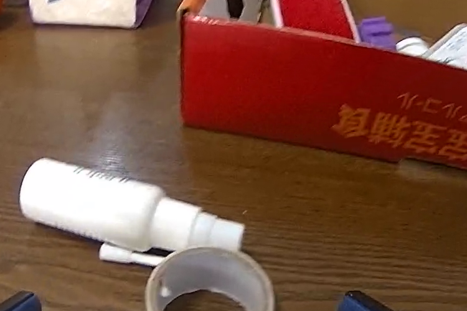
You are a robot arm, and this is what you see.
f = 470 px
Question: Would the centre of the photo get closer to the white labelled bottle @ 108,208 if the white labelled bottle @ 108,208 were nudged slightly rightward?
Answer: yes

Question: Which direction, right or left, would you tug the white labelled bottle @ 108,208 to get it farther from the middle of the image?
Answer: left

